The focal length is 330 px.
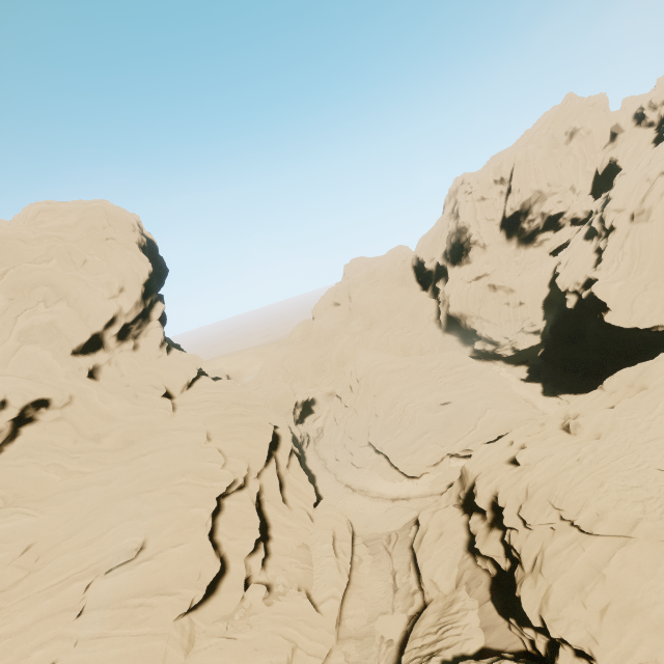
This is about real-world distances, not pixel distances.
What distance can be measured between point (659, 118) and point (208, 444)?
81.3m

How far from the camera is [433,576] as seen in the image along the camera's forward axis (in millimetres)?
23953

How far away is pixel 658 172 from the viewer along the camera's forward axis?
148ft

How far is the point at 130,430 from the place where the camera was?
27609mm

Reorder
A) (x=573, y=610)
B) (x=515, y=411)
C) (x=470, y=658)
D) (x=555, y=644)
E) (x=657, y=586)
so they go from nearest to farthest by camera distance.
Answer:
(x=657, y=586), (x=573, y=610), (x=555, y=644), (x=470, y=658), (x=515, y=411)

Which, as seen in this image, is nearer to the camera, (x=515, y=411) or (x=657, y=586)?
(x=657, y=586)

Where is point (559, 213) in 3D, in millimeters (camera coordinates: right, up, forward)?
(43514, 22699, 63438)

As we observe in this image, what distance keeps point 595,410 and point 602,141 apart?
209ft

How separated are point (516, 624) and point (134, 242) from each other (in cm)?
4269

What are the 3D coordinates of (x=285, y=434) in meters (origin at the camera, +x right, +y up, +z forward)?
(-4.90, -10.85, 35.25)

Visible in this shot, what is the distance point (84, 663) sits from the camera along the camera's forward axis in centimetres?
1753

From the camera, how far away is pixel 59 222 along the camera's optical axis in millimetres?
32906

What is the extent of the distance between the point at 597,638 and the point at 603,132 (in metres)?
80.9

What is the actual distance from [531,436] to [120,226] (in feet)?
144

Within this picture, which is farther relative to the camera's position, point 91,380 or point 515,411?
point 515,411

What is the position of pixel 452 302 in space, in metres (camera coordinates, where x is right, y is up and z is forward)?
(25.71, 6.29, 70.62)

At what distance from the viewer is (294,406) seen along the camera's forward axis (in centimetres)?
5822

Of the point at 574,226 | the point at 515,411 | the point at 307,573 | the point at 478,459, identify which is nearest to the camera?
the point at 307,573

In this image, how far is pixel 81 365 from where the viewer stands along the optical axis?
28016 millimetres

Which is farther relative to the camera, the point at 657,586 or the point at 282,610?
the point at 282,610

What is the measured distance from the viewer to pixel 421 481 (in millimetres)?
42531

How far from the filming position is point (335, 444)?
184 feet

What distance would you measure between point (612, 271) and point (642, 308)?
6421 mm
